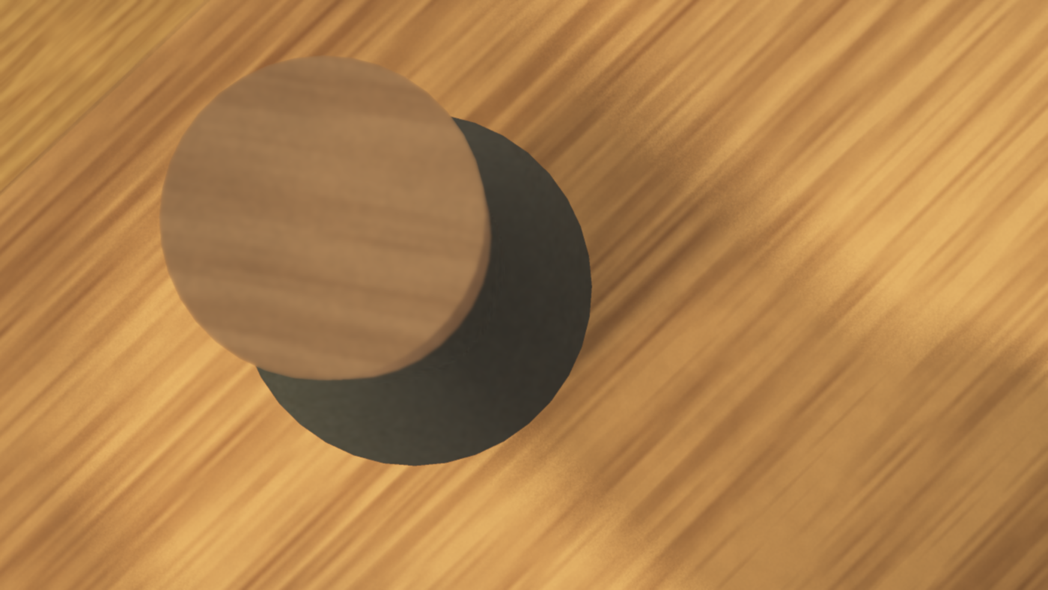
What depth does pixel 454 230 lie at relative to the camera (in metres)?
0.110

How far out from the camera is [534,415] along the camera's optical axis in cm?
20.1

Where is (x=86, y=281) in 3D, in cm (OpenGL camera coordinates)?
(-12.5, 0.4, -34.2)

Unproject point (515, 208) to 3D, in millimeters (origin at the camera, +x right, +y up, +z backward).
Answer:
(-1, 13, -175)

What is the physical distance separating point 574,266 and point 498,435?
0.100 ft

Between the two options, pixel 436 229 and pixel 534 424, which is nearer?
pixel 436 229

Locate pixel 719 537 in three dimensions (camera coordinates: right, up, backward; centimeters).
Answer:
(5.5, -6.8, -33.7)

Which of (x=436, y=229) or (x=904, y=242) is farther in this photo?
(x=904, y=242)

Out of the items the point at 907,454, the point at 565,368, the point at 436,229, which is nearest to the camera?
the point at 436,229

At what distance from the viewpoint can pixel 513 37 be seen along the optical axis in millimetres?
346

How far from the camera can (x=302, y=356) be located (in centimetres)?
11.0

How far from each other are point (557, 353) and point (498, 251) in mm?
45

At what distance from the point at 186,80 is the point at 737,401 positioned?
183mm

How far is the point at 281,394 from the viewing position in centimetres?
19.6

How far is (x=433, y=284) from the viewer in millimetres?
110

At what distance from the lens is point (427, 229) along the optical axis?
11.0 centimetres

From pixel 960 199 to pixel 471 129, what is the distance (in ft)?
0.646

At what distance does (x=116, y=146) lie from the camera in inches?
13.56

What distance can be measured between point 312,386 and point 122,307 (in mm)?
185

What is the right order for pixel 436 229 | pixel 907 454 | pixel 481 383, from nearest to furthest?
pixel 436 229 → pixel 481 383 → pixel 907 454

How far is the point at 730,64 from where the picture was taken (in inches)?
13.61

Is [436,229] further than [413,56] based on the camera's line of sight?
No

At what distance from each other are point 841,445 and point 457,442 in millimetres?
178
